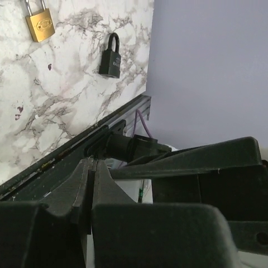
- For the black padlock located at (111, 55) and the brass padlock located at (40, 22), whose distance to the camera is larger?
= black padlock
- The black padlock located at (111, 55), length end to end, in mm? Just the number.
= 94
